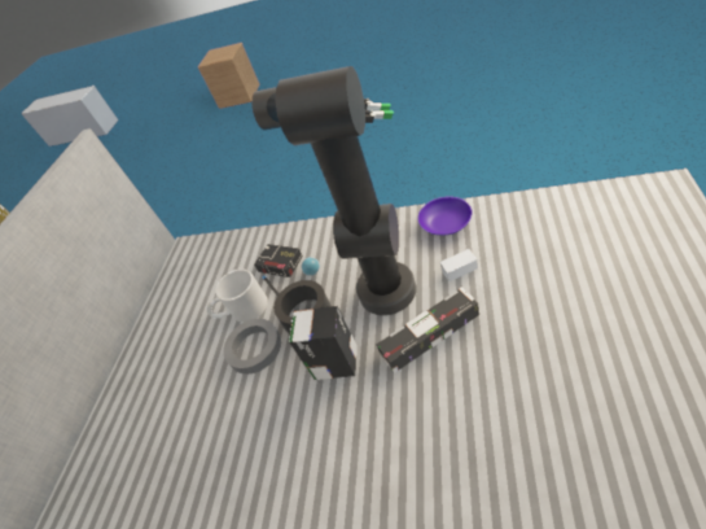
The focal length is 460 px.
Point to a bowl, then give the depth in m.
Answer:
[444,215], 1.023 m

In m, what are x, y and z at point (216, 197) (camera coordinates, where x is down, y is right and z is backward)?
(-0.359, -0.730, -2.485)

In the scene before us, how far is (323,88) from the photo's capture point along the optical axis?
573 millimetres

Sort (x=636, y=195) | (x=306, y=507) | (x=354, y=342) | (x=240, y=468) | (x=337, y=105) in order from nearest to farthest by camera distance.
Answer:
(x=337, y=105)
(x=306, y=507)
(x=240, y=468)
(x=354, y=342)
(x=636, y=195)

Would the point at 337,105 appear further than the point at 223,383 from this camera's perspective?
No

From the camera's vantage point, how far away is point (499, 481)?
655mm

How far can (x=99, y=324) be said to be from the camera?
3.251 feet

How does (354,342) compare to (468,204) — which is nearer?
(354,342)

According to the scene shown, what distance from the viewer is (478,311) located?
0.829m

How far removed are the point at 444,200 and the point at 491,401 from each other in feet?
1.527

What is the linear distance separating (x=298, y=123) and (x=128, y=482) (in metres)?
0.668

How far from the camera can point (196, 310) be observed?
1038mm

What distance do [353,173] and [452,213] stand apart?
1.368ft

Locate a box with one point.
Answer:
(279, 259)

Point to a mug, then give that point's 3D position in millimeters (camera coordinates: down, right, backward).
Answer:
(245, 302), at (76, -216, -936)

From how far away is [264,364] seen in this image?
880mm

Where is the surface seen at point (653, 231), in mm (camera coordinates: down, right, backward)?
(-61, 558, -858)

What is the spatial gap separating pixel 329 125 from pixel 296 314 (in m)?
0.333

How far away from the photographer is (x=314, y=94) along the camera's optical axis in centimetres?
57.5

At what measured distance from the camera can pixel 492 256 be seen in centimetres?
91.9
